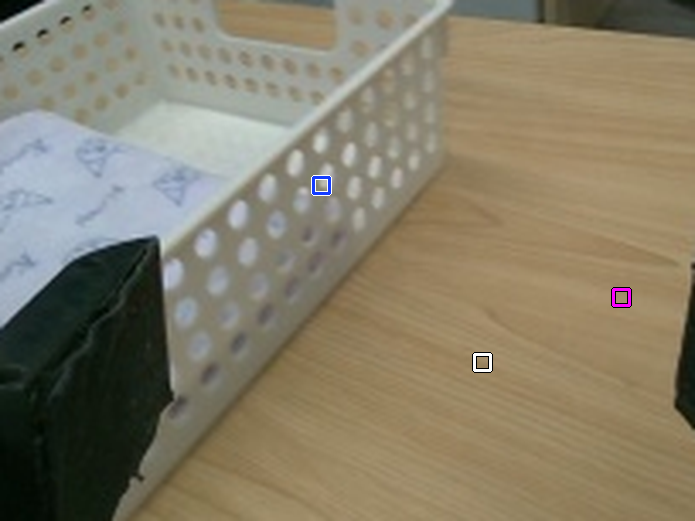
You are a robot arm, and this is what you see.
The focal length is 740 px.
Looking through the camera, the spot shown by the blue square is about 26.2 centimeters away.
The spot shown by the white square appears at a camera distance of 25.8 centimeters.
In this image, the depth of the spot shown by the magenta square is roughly 27.0 centimeters.
